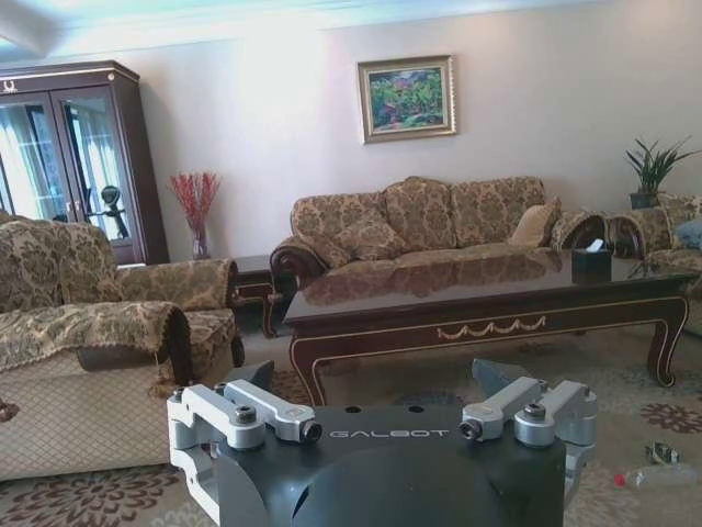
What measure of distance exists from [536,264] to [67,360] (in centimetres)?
209.4

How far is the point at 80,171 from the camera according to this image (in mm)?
3284

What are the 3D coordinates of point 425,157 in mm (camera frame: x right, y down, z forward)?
(621, -968, 3724)

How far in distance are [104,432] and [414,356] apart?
5.158 feet

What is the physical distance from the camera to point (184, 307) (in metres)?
2.273

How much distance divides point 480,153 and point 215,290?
101.57 inches

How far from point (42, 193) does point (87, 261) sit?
1741mm

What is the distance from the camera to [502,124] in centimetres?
369.1

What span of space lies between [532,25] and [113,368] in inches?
154.32

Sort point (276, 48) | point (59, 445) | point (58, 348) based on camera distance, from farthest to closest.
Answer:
point (276, 48), point (59, 445), point (58, 348)

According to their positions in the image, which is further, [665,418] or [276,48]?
[276,48]

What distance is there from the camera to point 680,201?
2529mm

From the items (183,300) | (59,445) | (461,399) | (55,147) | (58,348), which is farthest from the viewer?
(55,147)

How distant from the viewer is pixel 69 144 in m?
3.215

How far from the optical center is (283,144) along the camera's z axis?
366.9cm

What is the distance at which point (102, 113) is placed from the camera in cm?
320.8

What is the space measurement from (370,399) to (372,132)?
240.0 cm

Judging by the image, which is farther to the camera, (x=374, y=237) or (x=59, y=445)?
(x=374, y=237)

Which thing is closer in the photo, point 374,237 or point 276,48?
point 374,237

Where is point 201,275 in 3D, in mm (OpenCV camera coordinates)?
(-826, 28, 2353)

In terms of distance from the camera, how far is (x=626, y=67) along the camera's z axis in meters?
3.637

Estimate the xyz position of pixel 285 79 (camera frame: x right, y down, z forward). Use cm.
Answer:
(-55.9, -158.2, 357.9)

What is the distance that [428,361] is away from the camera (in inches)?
95.53
